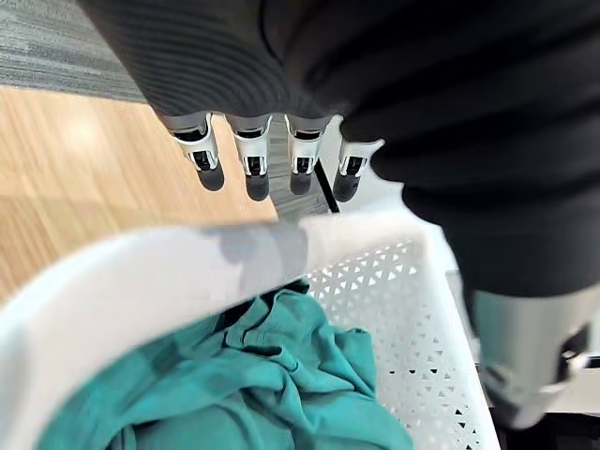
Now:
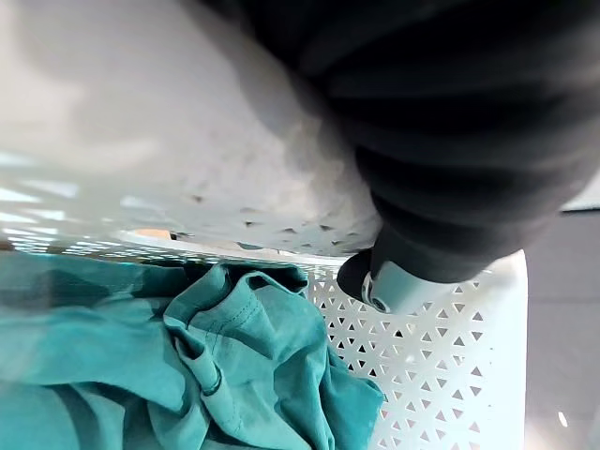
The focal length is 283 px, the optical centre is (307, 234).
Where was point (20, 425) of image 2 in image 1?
out of view
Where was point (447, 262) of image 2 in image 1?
on the gripper
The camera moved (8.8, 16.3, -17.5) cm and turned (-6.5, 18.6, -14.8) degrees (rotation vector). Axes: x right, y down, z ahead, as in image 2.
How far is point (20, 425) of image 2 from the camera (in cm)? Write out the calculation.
Match in image 1: out of view, so can't triangulate
Depth ≈ 10.0 cm
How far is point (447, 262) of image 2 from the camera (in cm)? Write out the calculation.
Match in image 1: it moves with the camera, so can't triangulate
Depth ≈ 7.6 cm
